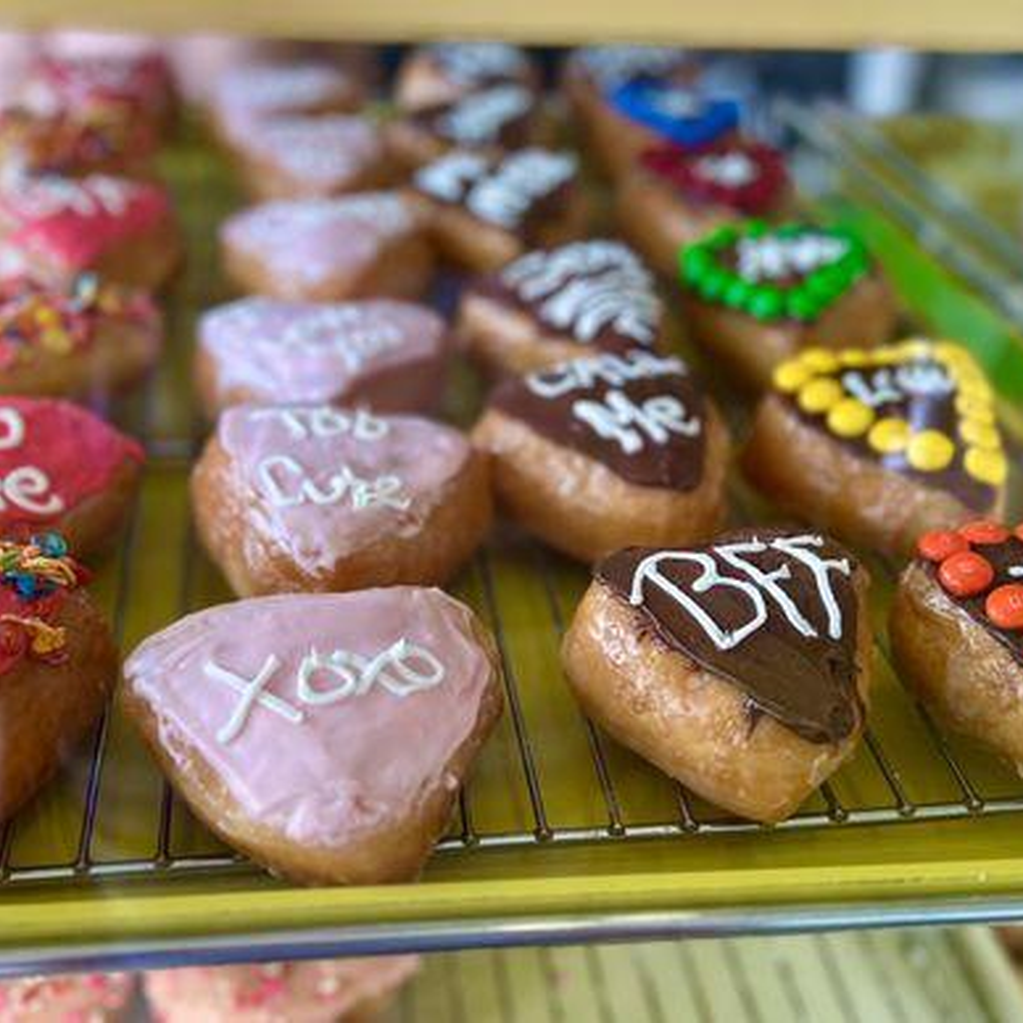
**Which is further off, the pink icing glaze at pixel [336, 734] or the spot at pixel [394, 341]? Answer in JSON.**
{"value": "spot at pixel [394, 341]"}

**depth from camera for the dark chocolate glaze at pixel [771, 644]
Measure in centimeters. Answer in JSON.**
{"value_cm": 52.8}

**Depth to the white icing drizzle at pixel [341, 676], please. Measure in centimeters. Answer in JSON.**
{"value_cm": 52.3}

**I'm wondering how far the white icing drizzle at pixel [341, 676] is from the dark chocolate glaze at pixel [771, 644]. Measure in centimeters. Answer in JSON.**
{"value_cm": 10.3}

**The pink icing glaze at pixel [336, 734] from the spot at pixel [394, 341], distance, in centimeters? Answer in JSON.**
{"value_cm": 21.4}

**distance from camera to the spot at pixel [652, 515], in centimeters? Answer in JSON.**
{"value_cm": 61.3}

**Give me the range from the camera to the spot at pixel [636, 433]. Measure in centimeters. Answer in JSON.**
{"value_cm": 62.4}

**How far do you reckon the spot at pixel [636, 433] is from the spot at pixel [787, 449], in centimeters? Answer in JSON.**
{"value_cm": 5.4}

